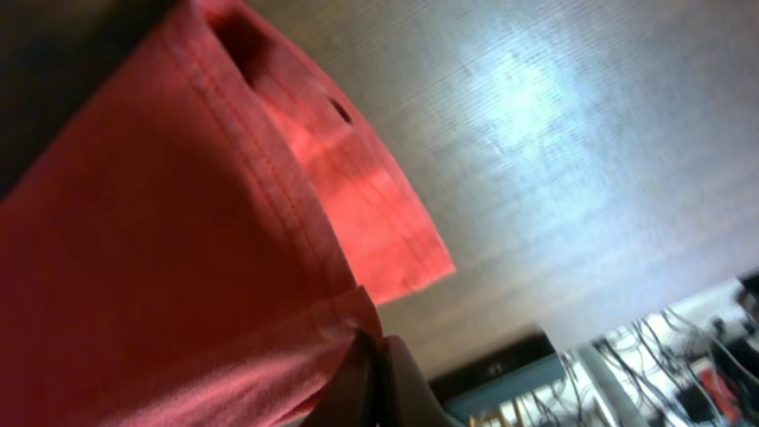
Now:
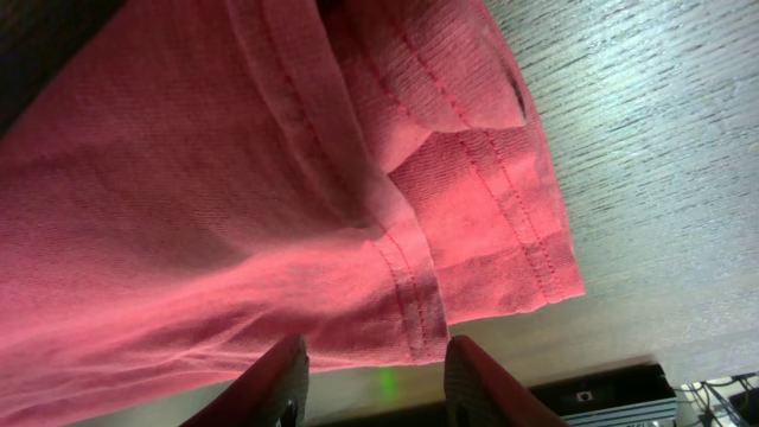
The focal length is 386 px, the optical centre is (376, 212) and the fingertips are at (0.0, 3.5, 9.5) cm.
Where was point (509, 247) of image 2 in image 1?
[394, 241]
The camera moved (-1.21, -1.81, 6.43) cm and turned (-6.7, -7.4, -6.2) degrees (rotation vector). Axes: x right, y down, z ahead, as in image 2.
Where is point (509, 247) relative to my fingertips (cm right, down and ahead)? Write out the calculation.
In image 1: (394, 241)
Lens distortion: small
Without the rotation = (394, 241) rotated by (6.7, 7.4, 6.2) degrees = (444, 200)
Parallax in x = 444 − 509 = -65 px
Pixels from centre = 444 − 376 = 68 px
Depth = (focal length × move right − pixels from centre × move ahead) ÷ parallax = (386 × (-1.21) − 68 × 6.43) ÷ (-65) = (-467.06 − 437.24) ÷ (-65) = -904.3 ÷ (-65) = 13.9 cm
Right of the camera = (x − centre x) × depth ÷ focal length = (509 − 376) × 13.9 ÷ 386 = 4.8 cm
Down from the camera = (y − centre y) × depth ÷ focal length = (247 − 212) × 13.9 ÷ 386 = 1.3 cm
From the fingertips = (right, down, depth) − fingertips = (4.8, 1.3, 13.9) − (0.0, 3.5, 9.5) = (4.8, -2.2, 4.4) cm
Between the fingers? no
